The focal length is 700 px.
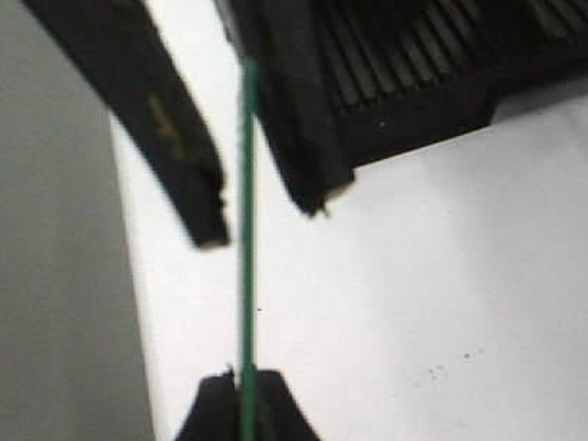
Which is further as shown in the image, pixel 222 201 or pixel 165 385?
pixel 165 385

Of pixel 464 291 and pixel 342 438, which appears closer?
pixel 342 438

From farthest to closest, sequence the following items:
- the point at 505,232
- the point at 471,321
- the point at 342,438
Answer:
the point at 505,232, the point at 471,321, the point at 342,438

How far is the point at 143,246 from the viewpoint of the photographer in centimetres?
36.5

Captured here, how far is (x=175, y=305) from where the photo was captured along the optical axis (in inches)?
13.50

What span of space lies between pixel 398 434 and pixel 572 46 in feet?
0.664

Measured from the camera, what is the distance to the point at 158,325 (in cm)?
33.8

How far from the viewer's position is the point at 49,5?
0.094 meters

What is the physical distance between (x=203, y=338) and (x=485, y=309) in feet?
0.422

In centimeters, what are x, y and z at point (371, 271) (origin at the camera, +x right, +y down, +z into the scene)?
(3.7, 2.4, 34.0)

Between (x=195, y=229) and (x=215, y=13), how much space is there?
37.6cm

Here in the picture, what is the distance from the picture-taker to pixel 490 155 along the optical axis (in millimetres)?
366

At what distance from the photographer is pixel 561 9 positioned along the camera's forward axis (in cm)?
36.1

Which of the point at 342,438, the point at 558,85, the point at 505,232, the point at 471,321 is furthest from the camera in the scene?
the point at 558,85

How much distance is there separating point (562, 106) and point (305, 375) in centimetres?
19.2

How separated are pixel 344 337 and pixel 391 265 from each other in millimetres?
43

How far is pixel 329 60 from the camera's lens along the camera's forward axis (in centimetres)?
37.5

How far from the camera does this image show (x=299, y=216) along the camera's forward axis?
0.362 m

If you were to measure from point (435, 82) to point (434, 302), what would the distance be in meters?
0.108

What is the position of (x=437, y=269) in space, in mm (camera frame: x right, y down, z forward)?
(66, 23, 336)

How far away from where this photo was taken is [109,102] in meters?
0.101

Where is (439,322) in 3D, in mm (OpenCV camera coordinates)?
(65, 46, 322)

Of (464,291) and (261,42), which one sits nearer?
(261,42)
